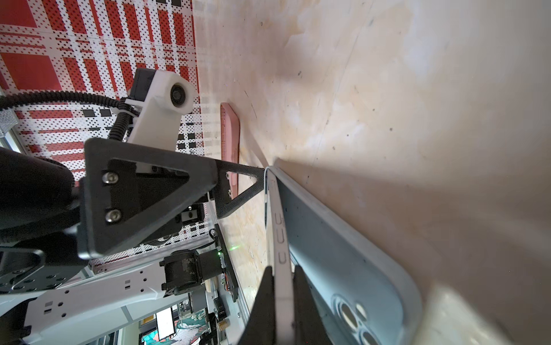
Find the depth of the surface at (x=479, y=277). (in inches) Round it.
3

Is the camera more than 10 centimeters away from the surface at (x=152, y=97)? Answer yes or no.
Yes

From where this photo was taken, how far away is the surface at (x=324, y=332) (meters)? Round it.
0.06

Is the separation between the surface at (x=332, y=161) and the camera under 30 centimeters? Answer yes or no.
Yes

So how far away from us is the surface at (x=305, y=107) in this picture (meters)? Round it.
0.13

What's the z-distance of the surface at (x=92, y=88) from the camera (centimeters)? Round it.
49

